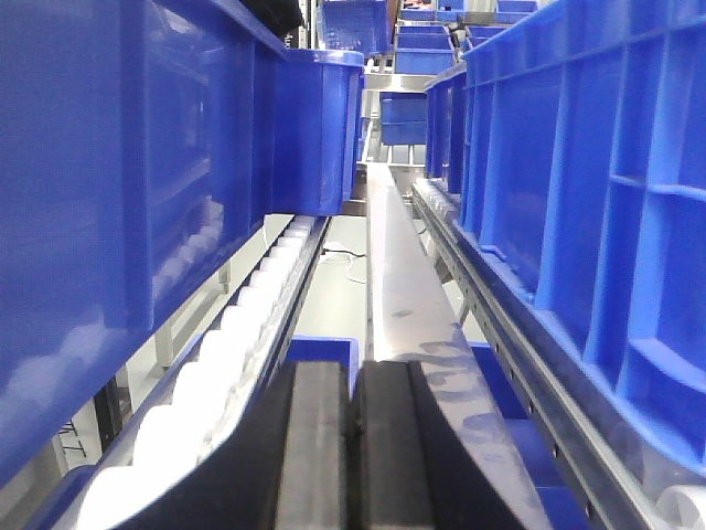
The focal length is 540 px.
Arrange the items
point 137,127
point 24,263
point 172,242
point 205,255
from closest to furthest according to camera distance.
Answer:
1. point 24,263
2. point 137,127
3. point 172,242
4. point 205,255

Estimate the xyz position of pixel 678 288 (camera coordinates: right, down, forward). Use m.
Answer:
(0.117, 0.017, 0.190)

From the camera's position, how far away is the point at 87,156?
0.643ft

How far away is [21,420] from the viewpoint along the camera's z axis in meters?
0.171

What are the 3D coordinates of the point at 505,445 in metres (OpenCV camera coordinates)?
(0.068, 0.084, 0.226)

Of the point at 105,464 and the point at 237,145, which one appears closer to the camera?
the point at 105,464

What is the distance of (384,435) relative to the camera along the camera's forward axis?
0.080 metres

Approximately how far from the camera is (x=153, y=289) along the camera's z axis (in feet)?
0.850

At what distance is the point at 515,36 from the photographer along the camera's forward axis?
348mm

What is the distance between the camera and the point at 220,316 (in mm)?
361

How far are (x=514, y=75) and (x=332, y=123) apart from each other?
0.239 m

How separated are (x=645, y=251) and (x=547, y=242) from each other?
0.292 ft

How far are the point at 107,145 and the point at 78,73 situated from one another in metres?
0.031

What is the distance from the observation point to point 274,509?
66 millimetres

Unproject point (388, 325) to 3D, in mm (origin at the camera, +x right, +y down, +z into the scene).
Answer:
(28, 48, 312)

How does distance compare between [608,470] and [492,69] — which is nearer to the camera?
[608,470]

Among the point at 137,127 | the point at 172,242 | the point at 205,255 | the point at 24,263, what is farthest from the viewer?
the point at 205,255

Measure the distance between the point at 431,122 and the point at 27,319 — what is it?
78.2cm

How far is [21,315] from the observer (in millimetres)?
171

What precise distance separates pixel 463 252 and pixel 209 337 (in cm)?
24.7

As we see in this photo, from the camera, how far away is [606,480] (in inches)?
8.93

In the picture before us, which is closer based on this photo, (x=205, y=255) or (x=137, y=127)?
(x=137, y=127)

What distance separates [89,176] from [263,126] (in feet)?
0.939
